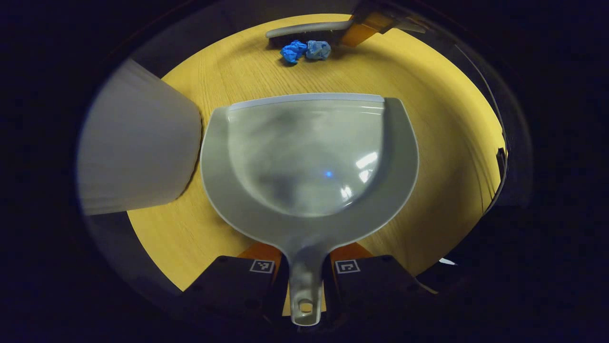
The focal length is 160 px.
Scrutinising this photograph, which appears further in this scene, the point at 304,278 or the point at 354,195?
the point at 354,195

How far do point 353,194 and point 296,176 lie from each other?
0.203 feet

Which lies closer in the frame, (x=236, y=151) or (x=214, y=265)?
(x=214, y=265)

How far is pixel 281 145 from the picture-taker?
152 millimetres

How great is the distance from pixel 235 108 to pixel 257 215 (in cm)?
13.4

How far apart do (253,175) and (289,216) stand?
60 mm

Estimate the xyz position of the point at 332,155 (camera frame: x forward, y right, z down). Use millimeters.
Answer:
(150, 29, -22)

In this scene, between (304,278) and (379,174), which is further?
(379,174)

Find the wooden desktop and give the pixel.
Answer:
[437, 143]

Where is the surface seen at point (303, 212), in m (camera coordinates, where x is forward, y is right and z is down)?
(0.145, 0.000, 0.042)

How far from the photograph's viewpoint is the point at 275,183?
0.151 m

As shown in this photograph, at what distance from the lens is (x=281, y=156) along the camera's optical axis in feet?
0.501

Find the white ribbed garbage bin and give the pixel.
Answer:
(137,157)

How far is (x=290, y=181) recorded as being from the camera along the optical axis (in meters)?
0.150

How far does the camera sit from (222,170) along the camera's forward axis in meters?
0.141

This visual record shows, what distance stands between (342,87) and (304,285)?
0.236 m

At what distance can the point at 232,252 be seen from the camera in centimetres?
15.6

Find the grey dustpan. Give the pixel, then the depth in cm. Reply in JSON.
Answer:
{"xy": [306, 157], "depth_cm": 15.1}

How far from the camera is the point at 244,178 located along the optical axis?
0.499ft

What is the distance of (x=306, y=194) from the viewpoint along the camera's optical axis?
0.485 feet
